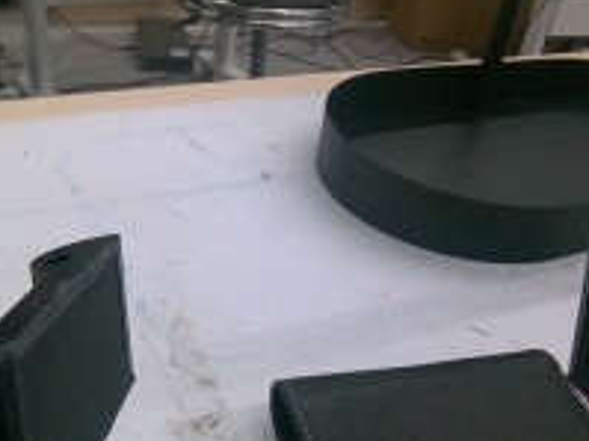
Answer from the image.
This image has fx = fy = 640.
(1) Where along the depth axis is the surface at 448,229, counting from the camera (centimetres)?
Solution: It's 27.9 centimetres away.
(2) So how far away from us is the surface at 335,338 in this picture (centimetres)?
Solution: It's roughly 23.2 centimetres from the lens.
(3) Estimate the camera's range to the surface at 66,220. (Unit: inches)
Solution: That's 10.8 inches.
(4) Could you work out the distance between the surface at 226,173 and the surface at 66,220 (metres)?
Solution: Looks like 0.084 metres.
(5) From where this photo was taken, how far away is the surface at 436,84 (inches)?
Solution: Around 16.1 inches.
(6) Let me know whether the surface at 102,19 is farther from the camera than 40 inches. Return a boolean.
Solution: true
